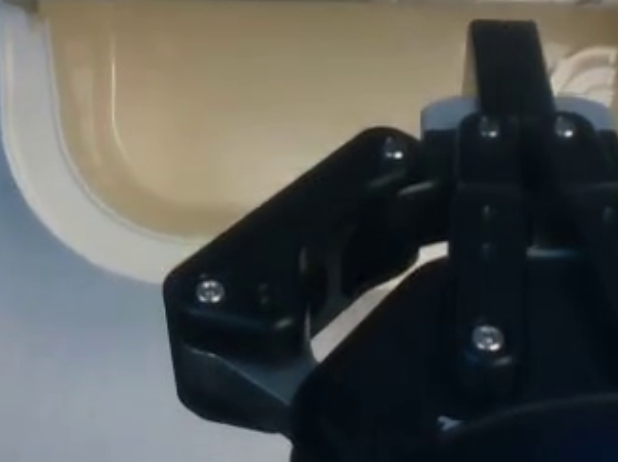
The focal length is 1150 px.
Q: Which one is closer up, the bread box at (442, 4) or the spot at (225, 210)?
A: bread box at (442, 4)
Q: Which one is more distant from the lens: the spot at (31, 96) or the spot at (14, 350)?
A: spot at (14, 350)
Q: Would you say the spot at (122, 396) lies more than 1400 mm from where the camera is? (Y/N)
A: N.
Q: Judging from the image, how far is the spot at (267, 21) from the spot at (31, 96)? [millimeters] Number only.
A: 181
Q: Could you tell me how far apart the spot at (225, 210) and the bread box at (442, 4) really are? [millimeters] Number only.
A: 274
